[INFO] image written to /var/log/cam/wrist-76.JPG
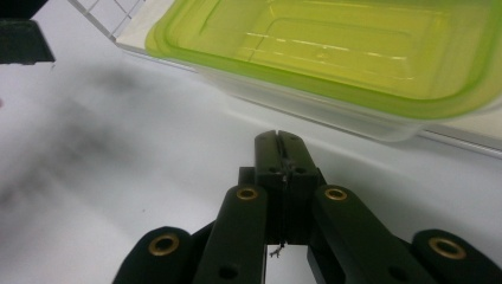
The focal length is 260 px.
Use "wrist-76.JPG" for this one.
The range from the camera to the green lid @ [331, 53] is 161mm.
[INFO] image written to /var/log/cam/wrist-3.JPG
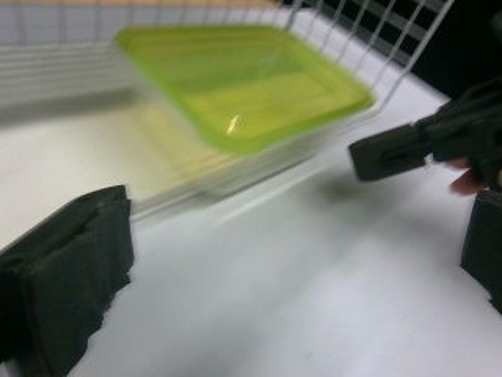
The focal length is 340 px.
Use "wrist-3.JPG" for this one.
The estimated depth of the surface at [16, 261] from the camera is 62mm.
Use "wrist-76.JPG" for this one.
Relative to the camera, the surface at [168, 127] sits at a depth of 195mm.
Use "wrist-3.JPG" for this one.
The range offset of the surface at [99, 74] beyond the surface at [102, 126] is 35mm.
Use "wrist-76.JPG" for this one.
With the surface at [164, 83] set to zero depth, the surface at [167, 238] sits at -156mm.
